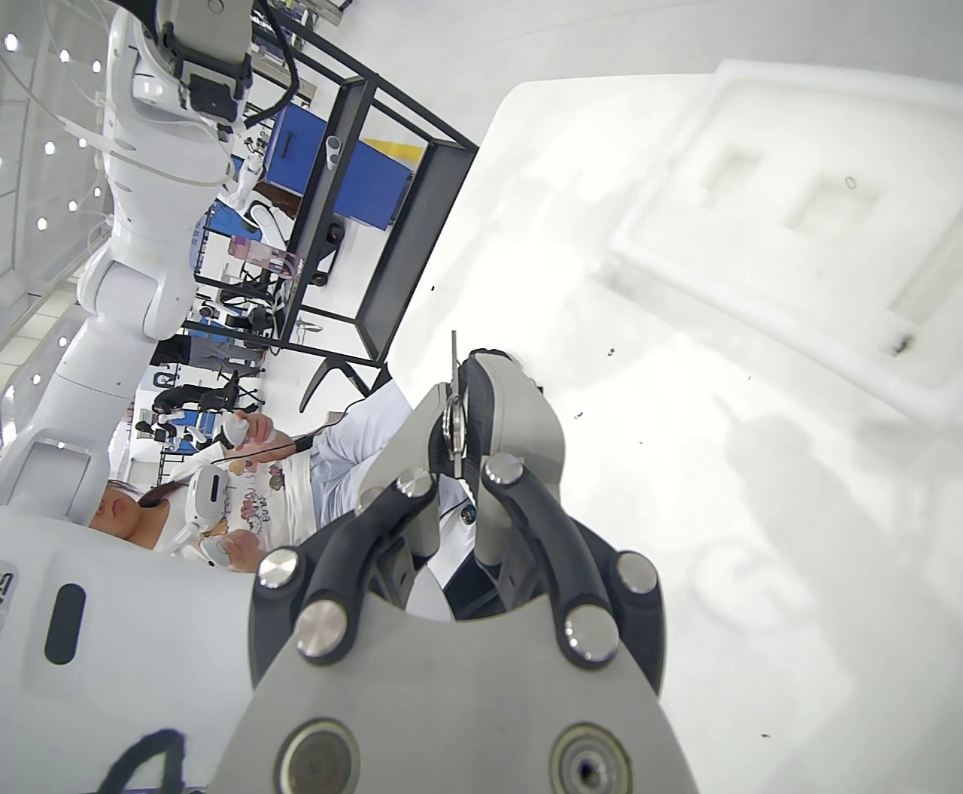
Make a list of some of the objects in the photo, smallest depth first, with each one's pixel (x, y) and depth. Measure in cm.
white VR headset: [206, 489]; 78.2 cm
black metal cart: [448, 156]; 112.2 cm
blue storage box: [373, 188]; 203.9 cm

